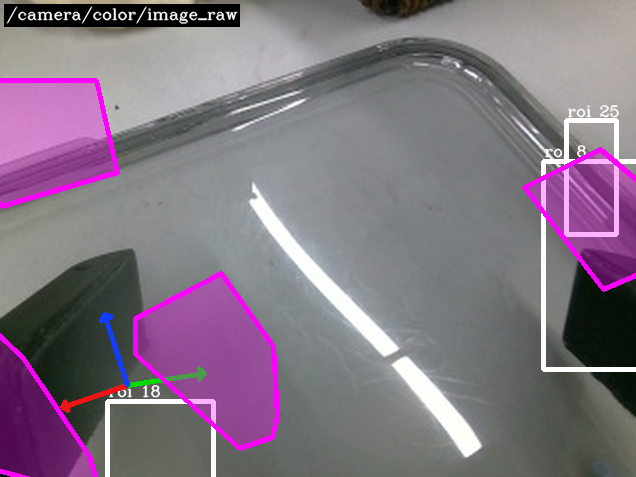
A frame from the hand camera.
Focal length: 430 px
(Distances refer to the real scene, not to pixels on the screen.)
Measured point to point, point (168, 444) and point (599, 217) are 12 centimetres apart.
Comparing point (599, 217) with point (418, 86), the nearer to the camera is point (599, 217).
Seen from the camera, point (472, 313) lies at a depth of 10 centimetres.
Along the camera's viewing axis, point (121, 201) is 12 centimetres out.
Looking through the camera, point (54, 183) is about 12 centimetres away.
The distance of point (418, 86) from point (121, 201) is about 10 centimetres.
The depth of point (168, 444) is 9 centimetres.
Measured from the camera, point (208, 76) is 14 centimetres away.
